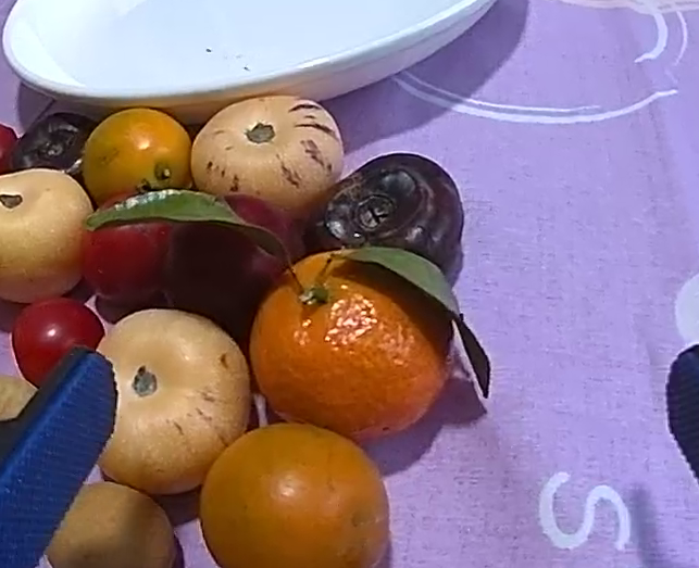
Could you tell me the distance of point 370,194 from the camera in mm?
186

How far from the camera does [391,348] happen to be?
0.14 meters

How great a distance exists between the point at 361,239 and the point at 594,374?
7.1 cm

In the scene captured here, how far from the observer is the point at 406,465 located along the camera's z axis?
0.516 ft

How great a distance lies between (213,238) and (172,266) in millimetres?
15

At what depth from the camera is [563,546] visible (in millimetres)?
137

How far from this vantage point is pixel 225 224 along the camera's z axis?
16.0cm

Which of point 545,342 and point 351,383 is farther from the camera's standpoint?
point 545,342

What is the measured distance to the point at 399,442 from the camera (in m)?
0.16

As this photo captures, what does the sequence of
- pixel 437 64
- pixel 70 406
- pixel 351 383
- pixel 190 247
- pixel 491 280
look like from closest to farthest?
pixel 70 406, pixel 351 383, pixel 190 247, pixel 491 280, pixel 437 64

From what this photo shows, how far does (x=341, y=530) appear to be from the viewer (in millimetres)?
119

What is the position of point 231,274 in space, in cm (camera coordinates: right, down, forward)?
(-2.9, -0.2, 16.3)

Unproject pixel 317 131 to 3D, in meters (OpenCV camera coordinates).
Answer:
(-0.010, -0.045, 0.194)

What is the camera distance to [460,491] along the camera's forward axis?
150 mm

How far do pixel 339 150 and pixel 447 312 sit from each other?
72 millimetres

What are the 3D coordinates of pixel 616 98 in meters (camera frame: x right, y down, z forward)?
(0.101, -0.068, 0.231)

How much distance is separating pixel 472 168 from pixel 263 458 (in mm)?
130

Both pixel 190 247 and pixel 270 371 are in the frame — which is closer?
pixel 270 371

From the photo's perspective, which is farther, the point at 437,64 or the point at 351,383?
the point at 437,64

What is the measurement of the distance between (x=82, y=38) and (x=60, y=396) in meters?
0.27

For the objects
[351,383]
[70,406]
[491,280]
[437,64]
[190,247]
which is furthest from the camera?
[437,64]

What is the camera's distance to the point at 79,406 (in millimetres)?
101
